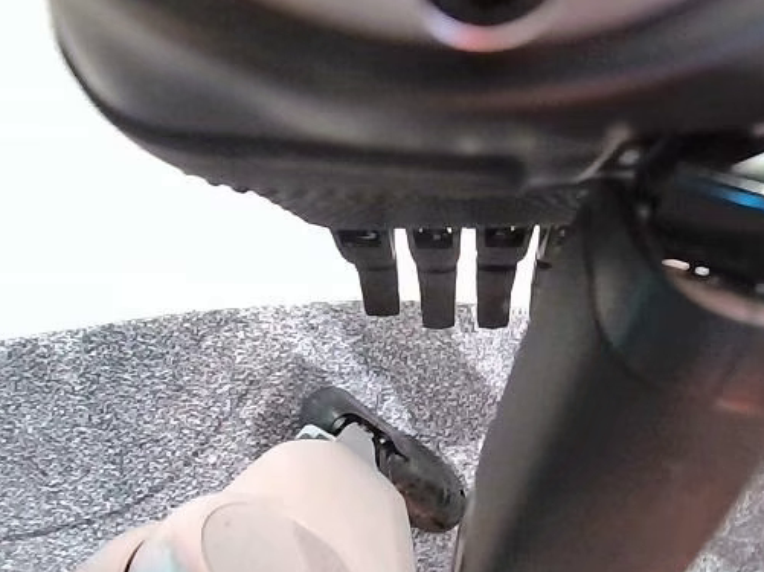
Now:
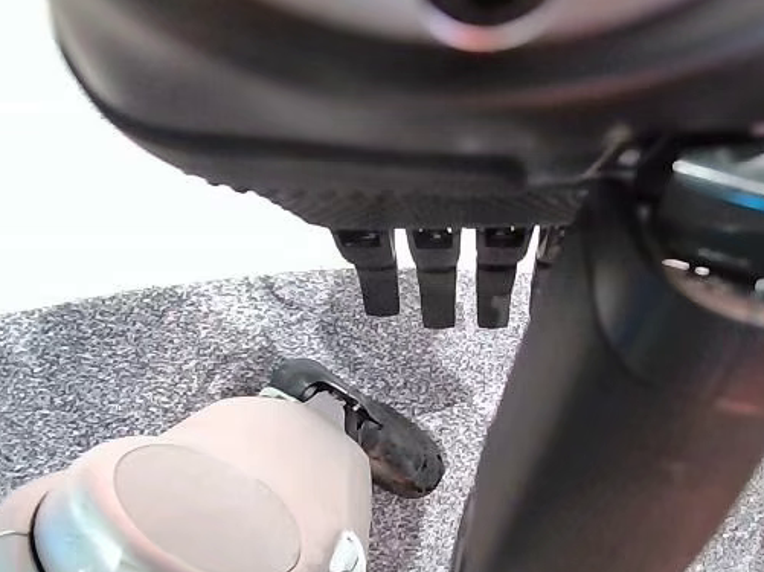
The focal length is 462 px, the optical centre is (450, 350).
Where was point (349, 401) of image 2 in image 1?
[377, 433]
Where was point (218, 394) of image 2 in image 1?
[249, 419]
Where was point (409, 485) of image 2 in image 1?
[431, 520]
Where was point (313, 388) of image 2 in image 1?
[342, 419]
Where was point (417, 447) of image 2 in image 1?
[440, 481]
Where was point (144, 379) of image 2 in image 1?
[179, 401]
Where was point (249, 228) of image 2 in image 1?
[287, 257]
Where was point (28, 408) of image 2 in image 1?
[66, 424]
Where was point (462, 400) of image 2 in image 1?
hidden
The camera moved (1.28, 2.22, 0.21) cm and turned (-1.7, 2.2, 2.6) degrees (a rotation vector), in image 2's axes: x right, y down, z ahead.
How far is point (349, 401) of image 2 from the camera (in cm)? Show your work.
In image 1: (377, 433)
Lens distortion: small
Without the rotation = (377, 433) rotated by (1.7, -2.2, -2.6) degrees = (363, 423)
Disparity in y = 423 - 401 = 22 px
Pixels from centre = 423 - 350 = 73 px
Depth = (focal length · move down - pixels from centre · move ahead) / disparity = (462 · 2.22 - 73 · 0.21) / 22 = (1025.64 - 15.33) / 22 = 1010.31 / 22 = 45.9 cm
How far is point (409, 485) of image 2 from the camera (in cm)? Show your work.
In image 1: (431, 520)
Lens distortion: small
Without the rotation = (431, 520) rotated by (1.7, -2.2, -2.6) degrees = (421, 506)
Disparity in y = 506 - 485 = 21 px
Pixels from centre = 506 - 350 = 156 px
Depth = (focal length · move down - pixels from centre · move ahead) / disparity = (462 · 2.22 - 156 · 0.21) / 21 = (1025.64 - 32.76) / 21 = 992.88 / 21 = 47.3 cm
